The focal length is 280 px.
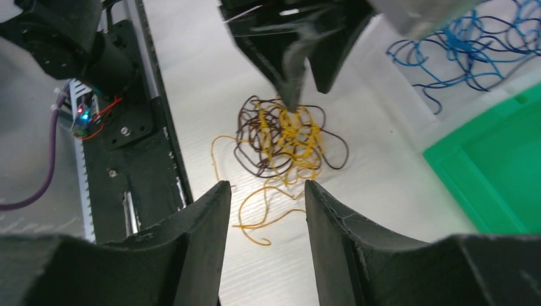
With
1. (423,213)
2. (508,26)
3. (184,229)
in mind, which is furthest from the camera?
(508,26)

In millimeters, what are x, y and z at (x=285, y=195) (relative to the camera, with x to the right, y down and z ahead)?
(17, 43, 287)

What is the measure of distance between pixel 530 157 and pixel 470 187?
0.283 feet

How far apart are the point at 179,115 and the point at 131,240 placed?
29.3cm

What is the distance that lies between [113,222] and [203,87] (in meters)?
0.193

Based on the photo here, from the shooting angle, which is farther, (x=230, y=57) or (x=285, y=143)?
(x=230, y=57)

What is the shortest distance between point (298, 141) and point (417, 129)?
11.3 cm

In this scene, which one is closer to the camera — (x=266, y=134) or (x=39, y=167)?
(x=266, y=134)

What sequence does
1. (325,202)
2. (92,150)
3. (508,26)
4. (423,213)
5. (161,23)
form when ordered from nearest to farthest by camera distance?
(325,202) < (423,213) < (508,26) < (92,150) < (161,23)

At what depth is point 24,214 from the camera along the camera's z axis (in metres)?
0.344

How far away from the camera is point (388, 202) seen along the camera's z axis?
0.264 meters

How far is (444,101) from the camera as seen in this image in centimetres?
27.6

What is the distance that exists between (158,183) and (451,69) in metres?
0.341

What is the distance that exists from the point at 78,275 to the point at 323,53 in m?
0.209

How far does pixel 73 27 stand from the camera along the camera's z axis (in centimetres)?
25.7

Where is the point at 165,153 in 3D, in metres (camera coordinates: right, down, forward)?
(-0.124, 0.000, 0.330)

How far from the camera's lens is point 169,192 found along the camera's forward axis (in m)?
0.314

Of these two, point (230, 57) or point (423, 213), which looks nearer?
point (423, 213)

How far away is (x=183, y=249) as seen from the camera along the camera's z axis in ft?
0.224

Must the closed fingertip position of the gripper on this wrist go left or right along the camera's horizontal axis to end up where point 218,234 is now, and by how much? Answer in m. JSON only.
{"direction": "left", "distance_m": 0.019}

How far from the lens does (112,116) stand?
35.2 cm

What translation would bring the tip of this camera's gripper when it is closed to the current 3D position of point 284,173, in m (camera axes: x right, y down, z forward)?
(0.018, 0.003, 0.144)

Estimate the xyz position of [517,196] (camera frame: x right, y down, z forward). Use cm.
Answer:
(22.0, 3.7, 24.2)

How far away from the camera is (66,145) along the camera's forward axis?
0.364 m

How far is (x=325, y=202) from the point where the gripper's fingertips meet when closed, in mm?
49

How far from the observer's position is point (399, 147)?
27.7 cm

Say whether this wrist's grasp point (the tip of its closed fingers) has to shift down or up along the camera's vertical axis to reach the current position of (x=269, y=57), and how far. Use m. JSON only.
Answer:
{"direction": "up", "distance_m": 0.083}
